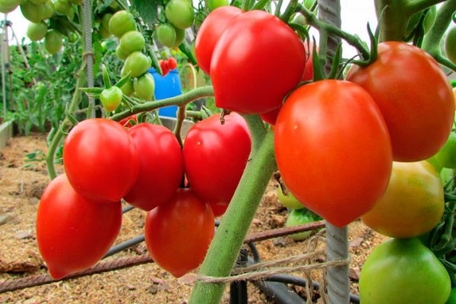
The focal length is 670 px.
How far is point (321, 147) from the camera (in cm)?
37.2
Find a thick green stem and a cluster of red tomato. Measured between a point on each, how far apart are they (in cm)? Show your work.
Thick green stem: at (64, 124), depth ~ 73.1 cm
Cluster of red tomato: at (143, 187), depth ~ 44.4 cm
Gap in the image plane ~ 13.3 cm
Depth gap = 73.1 - 44.4 = 28.7 cm
Distance = sqrt(gap in the image plane**2 + depth gap**2) = sqrt(13.3**2 + 28.7**2) = 31.6 cm
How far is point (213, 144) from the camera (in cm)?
45.3
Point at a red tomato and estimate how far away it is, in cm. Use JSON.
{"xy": [334, 150], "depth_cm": 37.1}
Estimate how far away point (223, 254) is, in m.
0.426
